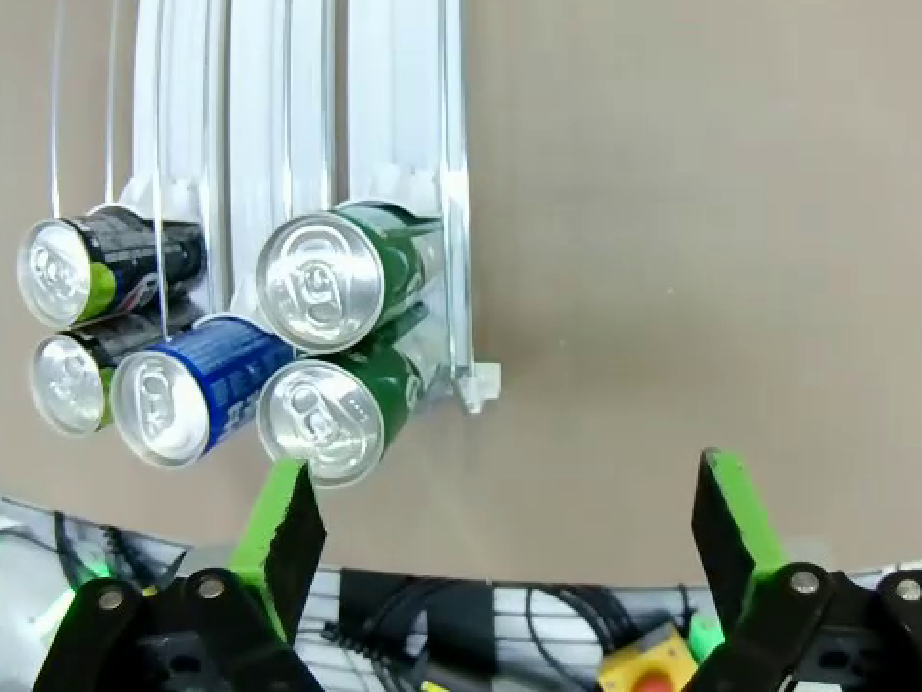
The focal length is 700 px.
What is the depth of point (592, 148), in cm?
37.0
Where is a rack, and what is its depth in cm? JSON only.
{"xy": [247, 132], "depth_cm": 38.0}
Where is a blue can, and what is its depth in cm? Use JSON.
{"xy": [184, 390], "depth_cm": 25.3}
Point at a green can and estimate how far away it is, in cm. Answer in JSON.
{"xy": [337, 410], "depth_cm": 24.6}
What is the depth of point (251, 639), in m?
0.087
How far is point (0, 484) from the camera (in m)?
0.439
